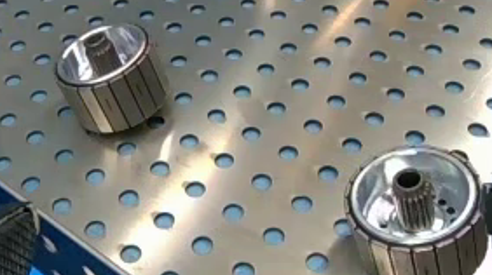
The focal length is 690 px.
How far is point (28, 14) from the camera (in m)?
0.305
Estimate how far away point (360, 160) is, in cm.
23.4
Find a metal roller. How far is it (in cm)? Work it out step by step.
Location: (110, 68)
Edges: (68, 100), (155, 57)
Span in the image = √((155 − 68)² + (100 − 57)²) = 97 px
Actual span ≈ 3.5 cm
Depth = focal length × actual span / span in the image = 690 × 3.5 / 97 = 24.9 cm
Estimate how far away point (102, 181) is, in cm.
23.4
